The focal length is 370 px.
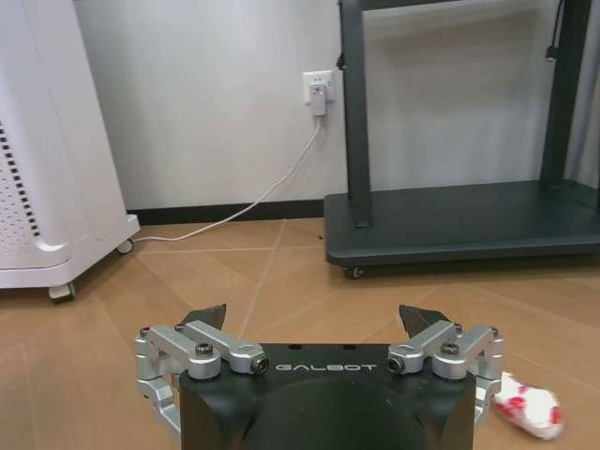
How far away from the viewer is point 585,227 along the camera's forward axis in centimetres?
72.5

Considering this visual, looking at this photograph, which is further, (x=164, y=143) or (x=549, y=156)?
(x=164, y=143)

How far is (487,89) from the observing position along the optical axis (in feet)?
3.313

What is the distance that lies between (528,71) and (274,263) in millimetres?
857

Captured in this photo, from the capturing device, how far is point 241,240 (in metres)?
1.066

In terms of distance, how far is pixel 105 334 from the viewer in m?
0.675

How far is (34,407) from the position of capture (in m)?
0.520

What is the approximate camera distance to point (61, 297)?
2.606ft

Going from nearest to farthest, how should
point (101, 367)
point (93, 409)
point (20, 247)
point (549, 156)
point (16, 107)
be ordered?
point (93, 409), point (101, 367), point (16, 107), point (20, 247), point (549, 156)

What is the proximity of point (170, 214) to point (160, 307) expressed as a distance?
21.79 inches

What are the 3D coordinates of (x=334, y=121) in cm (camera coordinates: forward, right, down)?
(108.7, 11.5, -31.5)

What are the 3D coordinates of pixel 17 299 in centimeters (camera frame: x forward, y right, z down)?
(83.1, -63.5, 16.5)

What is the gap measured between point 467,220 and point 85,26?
1170 mm

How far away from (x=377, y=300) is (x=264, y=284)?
0.812 ft

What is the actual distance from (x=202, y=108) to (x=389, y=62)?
1.847ft

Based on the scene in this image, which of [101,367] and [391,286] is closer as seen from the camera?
[101,367]

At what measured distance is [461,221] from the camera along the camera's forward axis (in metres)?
0.813

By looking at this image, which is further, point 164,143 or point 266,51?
point 164,143

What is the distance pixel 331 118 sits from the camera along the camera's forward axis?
42.69 inches

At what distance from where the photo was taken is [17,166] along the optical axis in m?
0.671

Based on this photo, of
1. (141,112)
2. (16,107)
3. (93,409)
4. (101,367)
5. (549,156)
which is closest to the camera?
(93,409)

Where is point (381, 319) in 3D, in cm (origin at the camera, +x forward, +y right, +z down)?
(65.0, 15.2, 16.3)

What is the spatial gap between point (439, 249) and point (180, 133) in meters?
0.850
